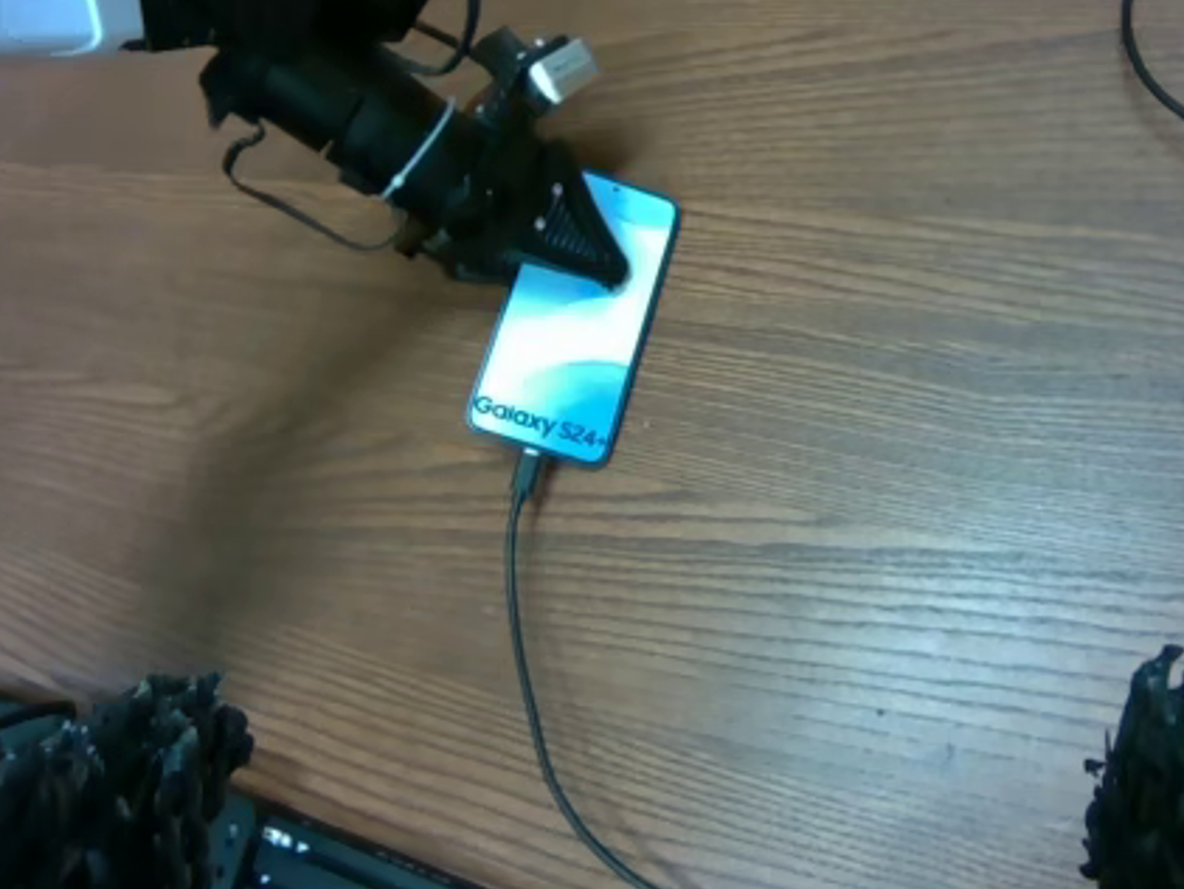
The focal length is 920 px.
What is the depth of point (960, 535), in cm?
41.4
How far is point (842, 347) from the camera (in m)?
0.463
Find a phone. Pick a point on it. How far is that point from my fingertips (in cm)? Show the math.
Where the fingertips would meet: at (670, 730), depth ≈ 9.5 cm
Phone: at (563, 353), depth ≈ 49.1 cm
Ahead = object depth - fingertip depth = 49.1 - 9.5 = 39.6 cm
Right of the fingertips ≈ -5.8 cm
Down from the fingertips ≈ -5.8 cm
Total distance = √(ahead² + right² + down²) = √(39.6² + (-5.8)² + (-5.8)²) = 40.4 cm
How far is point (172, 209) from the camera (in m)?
0.665
